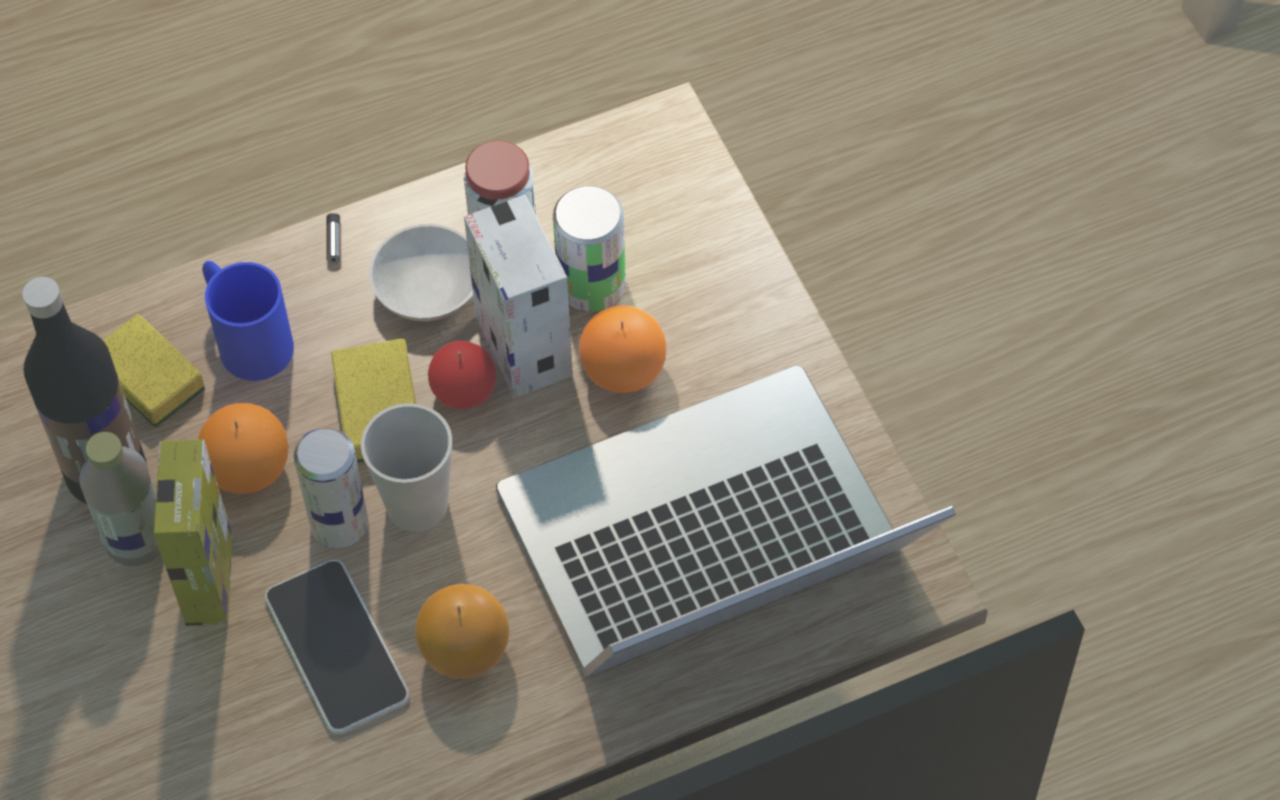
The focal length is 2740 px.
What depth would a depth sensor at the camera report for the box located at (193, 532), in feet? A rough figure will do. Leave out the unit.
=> 8
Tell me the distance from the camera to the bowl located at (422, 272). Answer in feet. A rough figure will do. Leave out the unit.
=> 9
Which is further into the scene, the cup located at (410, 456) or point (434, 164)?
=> point (434, 164)
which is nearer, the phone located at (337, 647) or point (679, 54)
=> phone located at (337, 647)
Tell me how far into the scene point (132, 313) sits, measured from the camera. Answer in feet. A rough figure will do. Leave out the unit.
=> 9
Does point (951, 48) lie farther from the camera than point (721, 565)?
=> Yep
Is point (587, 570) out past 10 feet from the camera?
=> Nope
